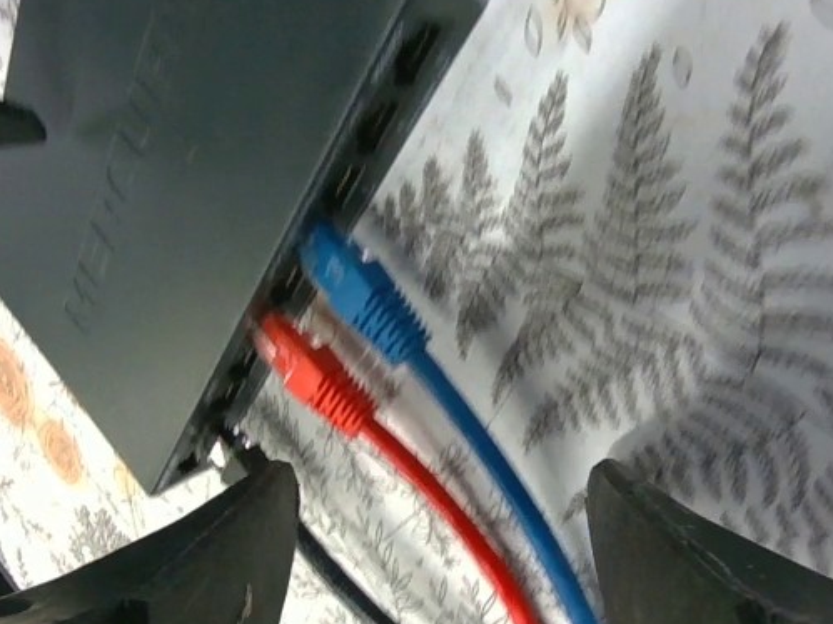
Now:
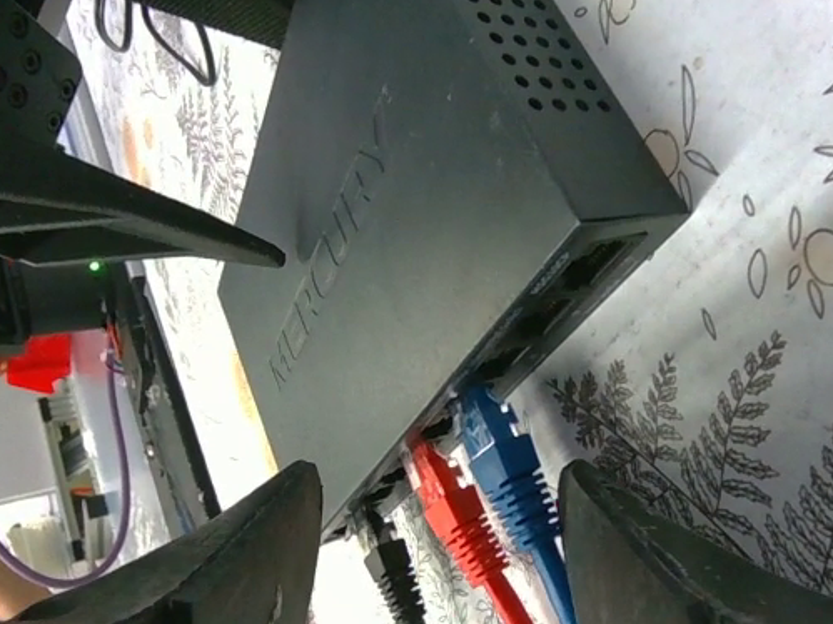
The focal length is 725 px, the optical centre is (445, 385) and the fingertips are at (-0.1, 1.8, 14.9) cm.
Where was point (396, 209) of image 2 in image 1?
[211, 67]
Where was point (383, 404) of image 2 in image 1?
[224, 280]
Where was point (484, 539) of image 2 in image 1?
[352, 387]
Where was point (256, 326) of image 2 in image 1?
[39, 269]
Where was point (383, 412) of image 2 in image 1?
[225, 288]
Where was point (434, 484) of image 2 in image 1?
[290, 349]
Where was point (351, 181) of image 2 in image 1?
[146, 56]
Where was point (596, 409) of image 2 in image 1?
[418, 214]
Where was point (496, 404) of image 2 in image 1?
[340, 240]
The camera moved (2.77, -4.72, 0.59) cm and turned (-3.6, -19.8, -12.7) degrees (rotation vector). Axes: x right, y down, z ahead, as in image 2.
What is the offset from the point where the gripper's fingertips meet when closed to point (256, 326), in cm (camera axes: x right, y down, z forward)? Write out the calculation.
In image 1: (39, 269)
Lens distortion: small
Corrected for the turn = (39, 269) rotated by (3.6, 19.8, 12.7) degrees = (355, 185)
Disparity in y = 185 - 326 = -141 px
Pixels from centre = 185 - 385 = -200 px
Depth = (focal length · move down - pixels from centre · move ahead) / disparity = (725 · (-4.72) - (-200) · 0.59) / (-141) = (-3422 - (-118)) / (-141) = -3304 / (-141) = 23.4 cm
Right of the camera = (x - centre x) · depth / focal length = (256 - 445) · 23.4 / 725 = -6.1 cm
Down from the camera = (y - centre y) · depth / focal length = (326 - 385) · 23.4 / 725 = -1.9 cm
From the fingertips = (right, down, depth) - fingertips = (-6.1, -1.9, 23.4) - (-0.1, 1.8, 14.9) = (-6.0, -3.7, 8.5) cm
Would closing now pinch that exact spot? no
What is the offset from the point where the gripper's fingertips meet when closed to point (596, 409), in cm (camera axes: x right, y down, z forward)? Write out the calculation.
In image 1: (418, 214)
Lens distortion: small
Corrected for the turn = (418, 214) rotated by (3.6, 19.8, 12.7) degrees = (724, 181)
Disparity in y = 181 - 409 = -228 px
Pixels from centre = 181 - 385 = -204 px
Depth = (focal length · move down - pixels from centre · move ahead) / disparity = (725 · (-4.72) - (-204) · 0.59) / (-228) = (-3422 - (-120.36)) / (-228) = -3301.64 / (-228) = 14.5 cm
Right of the camera = (x - centre x) · depth / focal length = (596 - 445) · 14.5 / 725 = 3.0 cm
Down from the camera = (y - centre y) · depth / focal length = (409 - 385) · 14.5 / 725 = 0.5 cm
From the fingertips = (right, down, depth) - fingertips = (3.0, 0.5, 14.5) - (-0.1, 1.8, 14.9) = (3.1, -1.3, -0.4) cm
Would closing now pinch that exact spot? maybe
